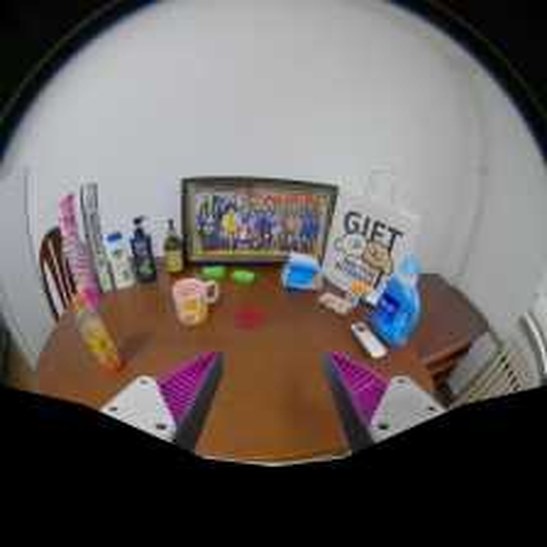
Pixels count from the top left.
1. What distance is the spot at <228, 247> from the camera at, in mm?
~833 millimeters
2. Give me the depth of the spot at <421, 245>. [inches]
~43.3 inches
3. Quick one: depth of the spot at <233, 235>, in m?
~0.820 meters
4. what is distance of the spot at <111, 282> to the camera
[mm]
~617 millimeters
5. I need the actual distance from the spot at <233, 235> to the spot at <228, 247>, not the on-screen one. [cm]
~5.3 centimeters
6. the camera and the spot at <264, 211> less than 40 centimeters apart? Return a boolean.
false
